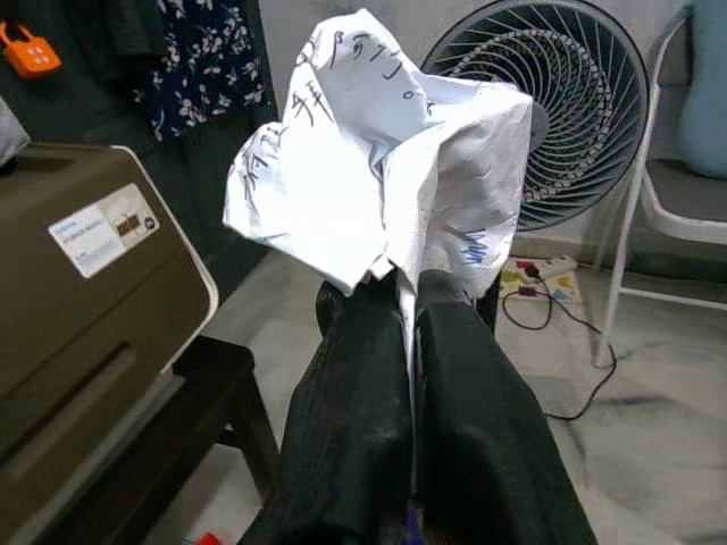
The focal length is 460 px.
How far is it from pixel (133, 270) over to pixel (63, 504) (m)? 0.205 metres.
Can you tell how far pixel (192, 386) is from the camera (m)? 0.572 metres.
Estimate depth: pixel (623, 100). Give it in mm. 480 millimetres.
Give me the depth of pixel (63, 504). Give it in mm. 389 millimetres.
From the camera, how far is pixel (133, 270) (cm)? 44.0 centimetres.
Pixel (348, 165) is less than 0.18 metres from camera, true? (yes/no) Yes.
